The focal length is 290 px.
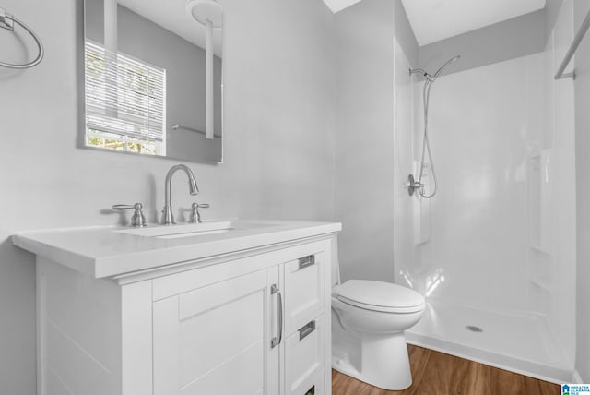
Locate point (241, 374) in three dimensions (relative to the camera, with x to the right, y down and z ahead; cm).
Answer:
(-14, 48, 80)

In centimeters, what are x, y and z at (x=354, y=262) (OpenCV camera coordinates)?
(45, 49, 221)

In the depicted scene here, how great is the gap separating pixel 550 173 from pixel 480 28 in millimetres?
1398

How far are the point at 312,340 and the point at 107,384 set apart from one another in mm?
711

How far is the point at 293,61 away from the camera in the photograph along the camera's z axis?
6.17 ft

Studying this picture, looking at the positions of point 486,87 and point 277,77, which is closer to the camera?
point 277,77

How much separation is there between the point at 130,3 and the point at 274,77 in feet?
2.66

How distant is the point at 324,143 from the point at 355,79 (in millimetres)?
542

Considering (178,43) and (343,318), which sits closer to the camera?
(178,43)

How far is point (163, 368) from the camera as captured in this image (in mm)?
613

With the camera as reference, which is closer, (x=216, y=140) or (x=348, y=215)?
(x=216, y=140)

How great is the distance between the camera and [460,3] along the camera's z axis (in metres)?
2.21

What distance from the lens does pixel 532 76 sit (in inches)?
91.6

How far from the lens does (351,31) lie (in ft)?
7.38

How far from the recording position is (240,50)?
1.49 m

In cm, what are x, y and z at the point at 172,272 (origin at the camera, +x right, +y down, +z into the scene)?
(-26, 16, 62)

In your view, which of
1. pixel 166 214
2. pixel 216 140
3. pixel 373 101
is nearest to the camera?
pixel 166 214

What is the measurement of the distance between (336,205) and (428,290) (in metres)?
1.30

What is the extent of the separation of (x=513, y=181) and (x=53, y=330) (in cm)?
297

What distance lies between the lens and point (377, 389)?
1510 mm

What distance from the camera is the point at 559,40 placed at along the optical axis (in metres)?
1.81

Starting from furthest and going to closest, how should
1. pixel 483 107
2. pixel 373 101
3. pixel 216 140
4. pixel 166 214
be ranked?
1. pixel 483 107
2. pixel 373 101
3. pixel 216 140
4. pixel 166 214

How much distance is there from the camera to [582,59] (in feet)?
4.49
